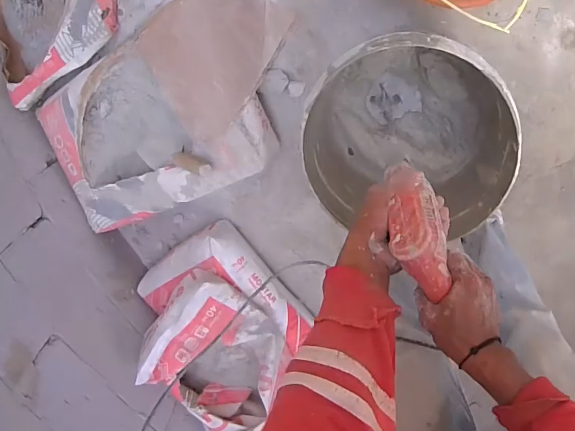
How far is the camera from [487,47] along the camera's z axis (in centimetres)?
79.3

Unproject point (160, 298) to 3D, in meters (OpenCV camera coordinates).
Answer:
(-0.356, 0.224, 1.177)

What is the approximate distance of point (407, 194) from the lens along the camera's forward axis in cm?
48.4

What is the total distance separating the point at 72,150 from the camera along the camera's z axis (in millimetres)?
1022

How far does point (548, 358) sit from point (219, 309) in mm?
728

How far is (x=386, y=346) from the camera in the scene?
1.361 ft

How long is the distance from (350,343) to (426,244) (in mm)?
127

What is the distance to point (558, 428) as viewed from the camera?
13.15 inches

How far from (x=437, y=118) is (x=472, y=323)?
1.397 feet

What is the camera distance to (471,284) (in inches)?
17.50

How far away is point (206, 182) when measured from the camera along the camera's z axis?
3.256 ft

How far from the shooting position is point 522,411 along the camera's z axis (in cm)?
36.6

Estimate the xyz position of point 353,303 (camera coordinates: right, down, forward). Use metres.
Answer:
(0.062, 0.086, 0.426)

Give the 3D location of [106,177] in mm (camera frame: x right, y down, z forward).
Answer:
(-477, -89, 1092)

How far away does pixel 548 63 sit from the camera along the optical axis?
2.553 feet
